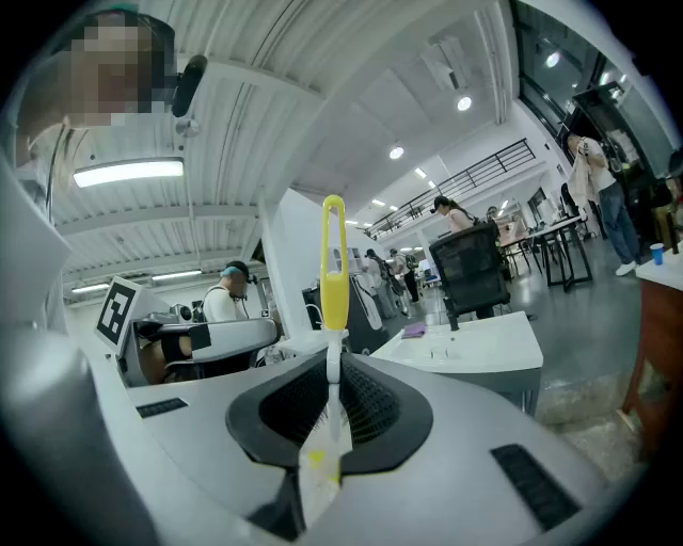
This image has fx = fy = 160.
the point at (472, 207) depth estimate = 439.6 centimeters
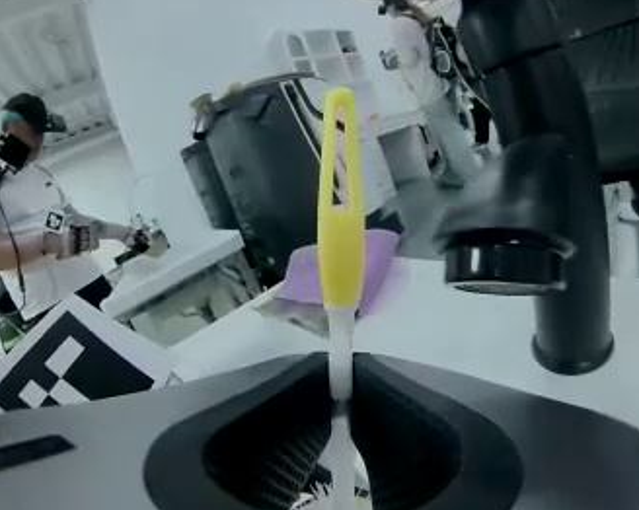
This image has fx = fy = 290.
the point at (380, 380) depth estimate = 8.6 centimeters
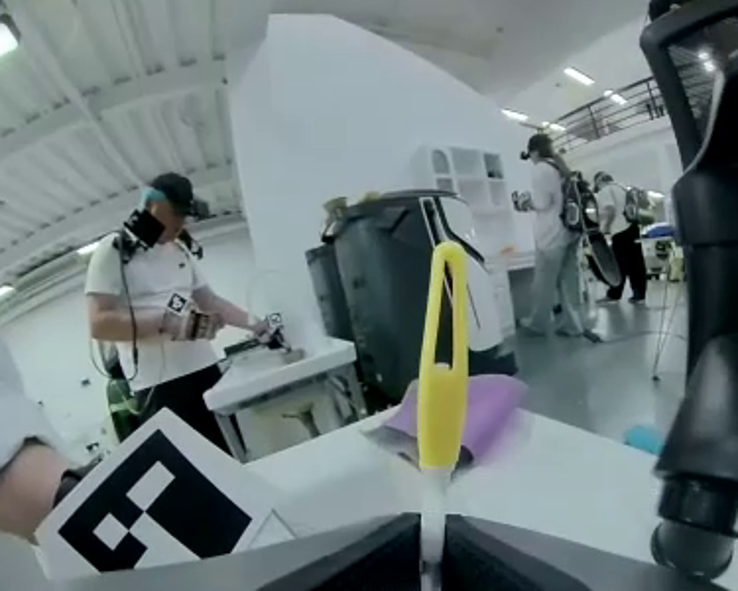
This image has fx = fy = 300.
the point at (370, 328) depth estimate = 139.5 centimeters
